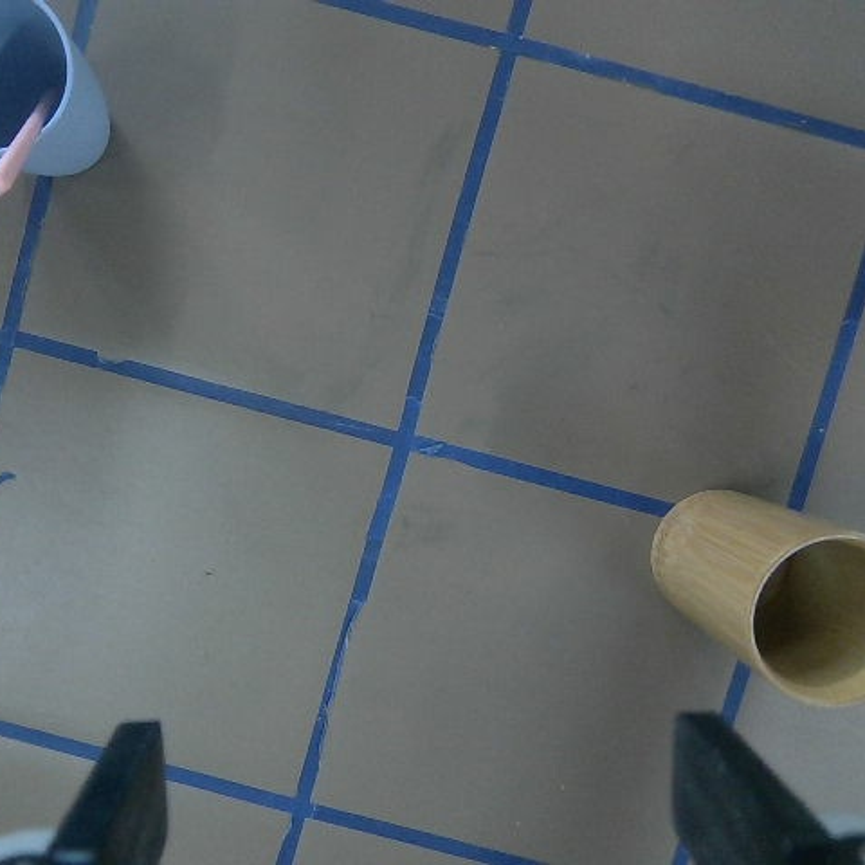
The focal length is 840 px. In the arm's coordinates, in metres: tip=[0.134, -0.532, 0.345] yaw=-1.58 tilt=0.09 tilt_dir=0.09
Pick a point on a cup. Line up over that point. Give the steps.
Cup: pixel (810, 599)
Spot straight below the gripper: (379, 516)
Gap right in the image ≈ 0.234 m
Gap up in the image ≈ -0.046 m
Image right, in the arm's axes = (cos(yaw), sin(yaw)) = (cos(-1.58), sin(-1.58)) = (-0.009, -1.000)
Image up, in the arm's axes = (-sin(yaw), cos(yaw)) = (1.000, -0.009)
Move = gap right * image right + gap up * image up = 0.234 * (-0.009, -1.000) + (-0.046) * (1.000, -0.009) = (-0.048, -0.234) m
Goal = tip + move = (0.134, -0.532) + (-0.048, -0.234) = (0.086, -0.766) m
Length of the move = sqrt((-0.048)^2 + (-0.234)^2) = 0.239 m
Lined up to begin with (within 0.02 m)? 0.239 >= 0.02, so no
